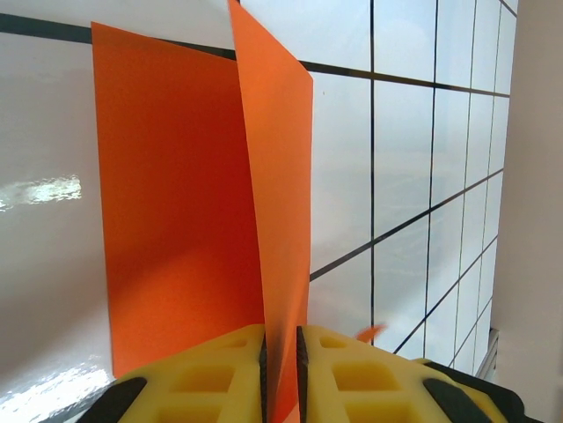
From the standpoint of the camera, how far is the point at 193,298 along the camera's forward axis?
0.122 m

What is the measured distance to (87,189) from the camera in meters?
0.094

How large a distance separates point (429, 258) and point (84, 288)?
28.1 cm

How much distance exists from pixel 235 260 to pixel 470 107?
1.054ft

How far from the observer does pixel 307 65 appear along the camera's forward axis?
15.5 cm

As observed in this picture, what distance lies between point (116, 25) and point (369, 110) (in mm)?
143

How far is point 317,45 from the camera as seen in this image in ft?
0.520

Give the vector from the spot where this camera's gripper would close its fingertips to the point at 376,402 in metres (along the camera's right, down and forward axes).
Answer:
(0.014, -0.003, -0.037)

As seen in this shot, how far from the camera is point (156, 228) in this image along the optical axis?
0.357 feet

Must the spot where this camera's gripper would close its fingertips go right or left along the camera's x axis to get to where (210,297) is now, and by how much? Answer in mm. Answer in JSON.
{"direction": "left", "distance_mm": 27}

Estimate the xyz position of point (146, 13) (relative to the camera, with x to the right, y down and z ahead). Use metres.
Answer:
(-0.039, -0.058, 0.100)

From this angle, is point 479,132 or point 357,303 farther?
point 479,132

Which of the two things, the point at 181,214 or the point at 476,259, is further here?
the point at 476,259

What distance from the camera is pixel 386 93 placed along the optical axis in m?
0.213

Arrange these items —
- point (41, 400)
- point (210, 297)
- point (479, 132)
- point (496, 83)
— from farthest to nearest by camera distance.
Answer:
point (496, 83) → point (479, 132) → point (210, 297) → point (41, 400)

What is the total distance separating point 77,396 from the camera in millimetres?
98

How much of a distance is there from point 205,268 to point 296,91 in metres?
0.080

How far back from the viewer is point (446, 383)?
0.201 feet

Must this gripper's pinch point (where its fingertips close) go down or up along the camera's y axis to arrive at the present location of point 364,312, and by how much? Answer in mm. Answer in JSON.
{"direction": "down", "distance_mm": 29}

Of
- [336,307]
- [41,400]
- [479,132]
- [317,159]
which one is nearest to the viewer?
[41,400]

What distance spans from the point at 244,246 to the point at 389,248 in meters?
0.137

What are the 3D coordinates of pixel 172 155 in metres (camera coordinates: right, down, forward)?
(-0.034, -0.018, 0.110)

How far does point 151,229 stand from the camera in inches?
4.25

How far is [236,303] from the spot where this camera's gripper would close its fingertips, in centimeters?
4.7

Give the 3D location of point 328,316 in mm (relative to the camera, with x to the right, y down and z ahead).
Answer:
(27, 57, 192)

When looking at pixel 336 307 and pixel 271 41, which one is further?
pixel 336 307

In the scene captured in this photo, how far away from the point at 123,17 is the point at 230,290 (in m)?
0.096
